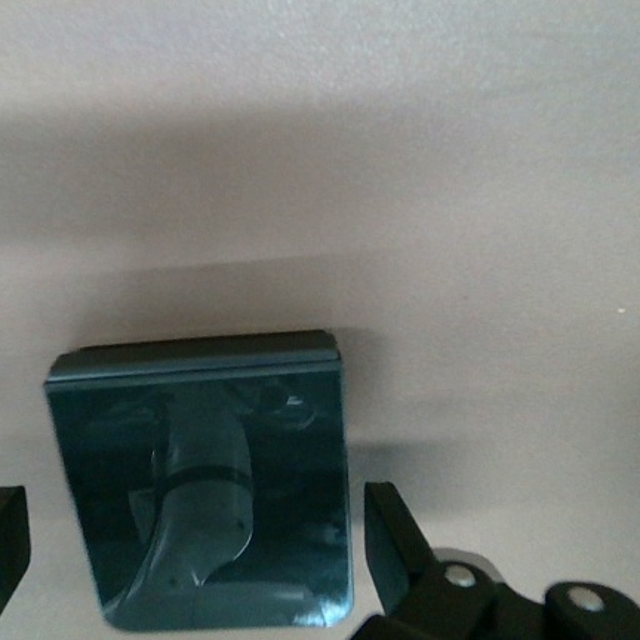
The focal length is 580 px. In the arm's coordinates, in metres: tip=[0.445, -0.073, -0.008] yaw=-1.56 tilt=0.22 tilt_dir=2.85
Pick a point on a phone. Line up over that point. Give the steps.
Phone: pixel (200, 492)
Going straight down, the gripper lands at: (196, 495)
Offset right in the picture ≈ 0.004 m
Offset up in the picture ≈ 0.015 m
Picture right, in the arm's axes = (cos(yaw), sin(yaw)) = (cos(-1.56), sin(-1.56)) = (0.011, -1.000)
Picture up, in the arm's axes = (-sin(yaw), cos(yaw)) = (1.000, 0.011)
Move = offset right × picture right + offset up × picture up = 0.004 × (0.011, -1.000) + 0.015 × (1.000, 0.011) = (0.015, -0.004) m
New position = tip + move = (0.445, -0.073) + (0.015, -0.004) = (0.460, -0.077) m
Length of the move = √(0.015² + (-0.004)²) = 0.016 m
Lined up already (within 0.02 m)? 0.016 < 0.02, so yes
